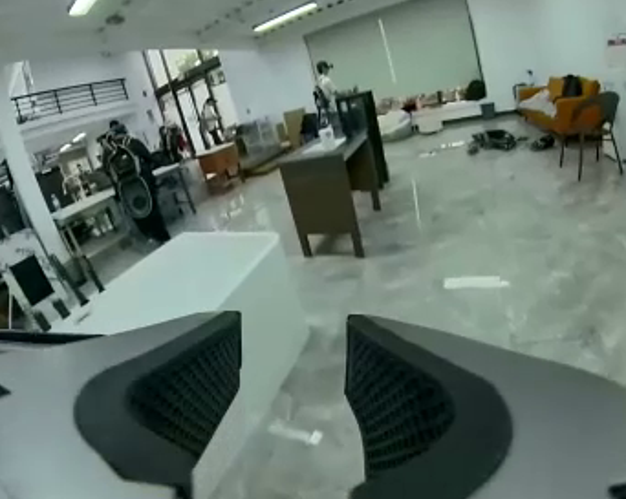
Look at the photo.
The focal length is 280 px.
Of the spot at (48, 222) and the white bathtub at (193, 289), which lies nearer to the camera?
white bathtub at (193, 289)

